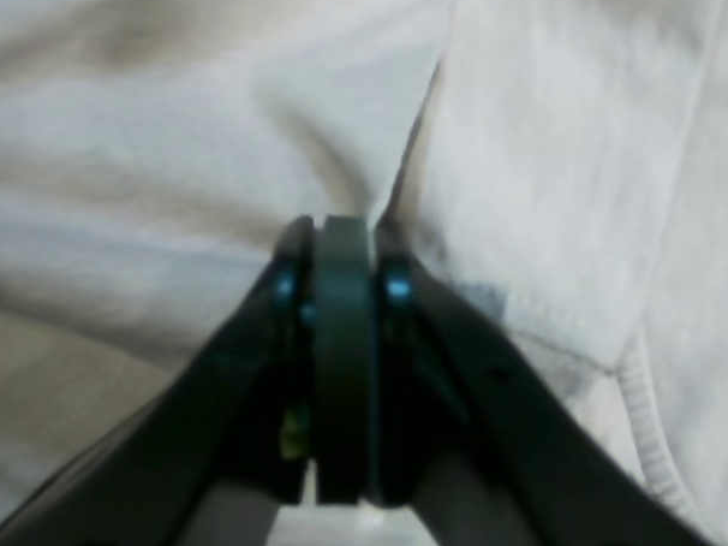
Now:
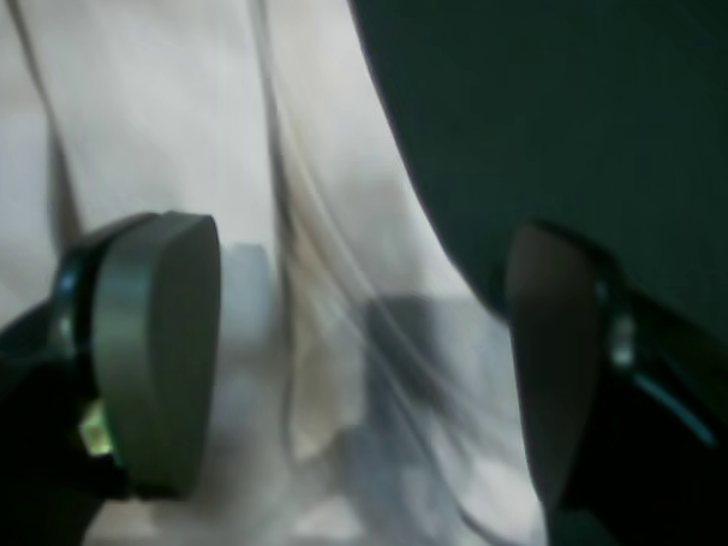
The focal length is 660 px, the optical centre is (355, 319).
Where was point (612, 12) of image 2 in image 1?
out of view
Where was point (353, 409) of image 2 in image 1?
hidden
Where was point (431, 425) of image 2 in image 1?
hidden
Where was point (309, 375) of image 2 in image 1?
hidden
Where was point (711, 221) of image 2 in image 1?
out of view
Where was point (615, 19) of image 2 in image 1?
out of view
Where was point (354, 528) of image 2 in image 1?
out of view
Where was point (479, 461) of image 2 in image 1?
out of view
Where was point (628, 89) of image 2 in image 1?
out of view
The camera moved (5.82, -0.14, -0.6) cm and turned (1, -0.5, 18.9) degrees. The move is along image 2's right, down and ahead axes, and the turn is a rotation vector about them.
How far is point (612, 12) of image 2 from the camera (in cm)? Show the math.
Match in image 1: out of view, so can't triangulate
Estimated depth ~ 15.9 cm
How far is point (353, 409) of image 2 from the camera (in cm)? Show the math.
Match in image 1: hidden, so can't triangulate
Estimated depth ~ 17.6 cm
